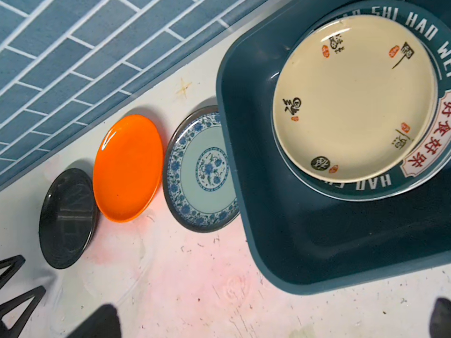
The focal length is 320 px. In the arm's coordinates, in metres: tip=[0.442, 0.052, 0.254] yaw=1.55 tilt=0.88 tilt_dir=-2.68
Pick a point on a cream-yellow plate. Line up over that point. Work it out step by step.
Cream-yellow plate: at (357, 80)
Where the gripper would land: (377, 268)
Gap right in the image ≈ -0.009 m
Gap up in the image ≈ 0.158 m
Image right, in the arm's axes = (cos(yaw), sin(yaw)) = (cos(1.55), sin(1.55)) = (0.021, 1.000)
Image up, in the arm's axes = (-sin(yaw), cos(yaw)) = (-1.000, 0.021)
Move = gap right · image right + gap up · image up = -0.009 · (0.021, 1.000) + 0.158 · (-1.000, 0.021) = (-0.158, -0.006) m
New position = tip + move = (0.442, 0.052) + (-0.158, -0.006) = (0.284, 0.046) m
Distance to move = √((-0.158)² + (-0.006)²) = 0.158 m
Already lined up (within 0.02 m)? 0.158 ≥ 0.02, so no
